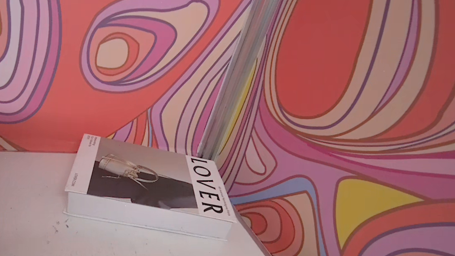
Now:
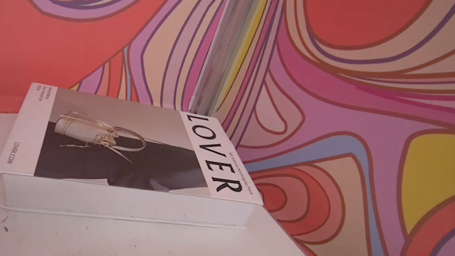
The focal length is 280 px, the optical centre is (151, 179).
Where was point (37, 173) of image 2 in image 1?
[88, 192]
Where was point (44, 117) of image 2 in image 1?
[92, 157]
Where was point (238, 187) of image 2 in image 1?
[220, 210]
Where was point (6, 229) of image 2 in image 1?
[67, 226]
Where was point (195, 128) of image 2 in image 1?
[195, 168]
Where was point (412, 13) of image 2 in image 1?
[335, 98]
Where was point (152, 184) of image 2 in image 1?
[159, 204]
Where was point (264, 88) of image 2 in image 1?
[251, 141]
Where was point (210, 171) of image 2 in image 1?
[201, 198]
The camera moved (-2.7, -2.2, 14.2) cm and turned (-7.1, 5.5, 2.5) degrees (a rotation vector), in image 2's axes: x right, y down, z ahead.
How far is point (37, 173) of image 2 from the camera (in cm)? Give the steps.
Same point in image 1: (88, 192)
Lens distortion: small
With the camera's turn undone = (88, 192) rotated by (7.1, -5.5, -2.5) degrees = (59, 161)
Shift in x = 59 - 37 = 22 px
Pixels from centre = 59 - 151 = -92 px
Depth = (focal length * move right - pixels from centre * move ahead) / shift = (280 * (-2.7) - (-92) * 14.2) / 22 = (-756 - (-1306.4)) / 22 = 550.4 / 22 = 25.0 cm
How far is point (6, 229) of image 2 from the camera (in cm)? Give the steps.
Same point in image 1: (67, 226)
Lens distortion: small
With the camera's turn undone = (67, 226) rotated by (7.1, -5.5, -2.5) degrees = (40, 196)
Shift in x = 40 - 6 = 34 px
Pixels from centre = 40 - 151 = -111 px
Depth = (focal length * move right - pixels from centre * move ahead) / shift = (280 * (-2.7) - (-111) * 14.2) / 34 = (-756 - (-1576.2)) / 34 = 820.2 / 34 = 24.1 cm
